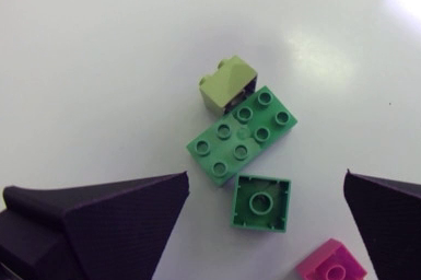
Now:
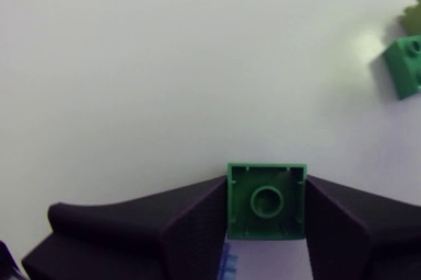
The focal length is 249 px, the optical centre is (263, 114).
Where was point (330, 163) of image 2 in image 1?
[178, 255]
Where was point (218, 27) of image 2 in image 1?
[78, 178]
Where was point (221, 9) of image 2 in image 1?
[75, 162]
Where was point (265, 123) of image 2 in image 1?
hidden
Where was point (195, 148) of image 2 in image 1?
hidden
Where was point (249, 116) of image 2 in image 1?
hidden
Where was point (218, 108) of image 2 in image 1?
hidden
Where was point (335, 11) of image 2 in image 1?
[146, 129]
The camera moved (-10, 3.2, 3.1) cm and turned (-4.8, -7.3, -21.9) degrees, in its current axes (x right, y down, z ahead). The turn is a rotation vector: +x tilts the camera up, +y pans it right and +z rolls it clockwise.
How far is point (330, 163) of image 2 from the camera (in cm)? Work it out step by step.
Same point in image 1: (178, 255)
Lens distortion: too large to triangulate
Estimated depth ≈ 12.1 cm
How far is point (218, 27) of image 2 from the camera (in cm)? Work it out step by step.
Same point in image 1: (78, 178)
Lens distortion: too large to triangulate
Estimated depth ≈ 13.1 cm
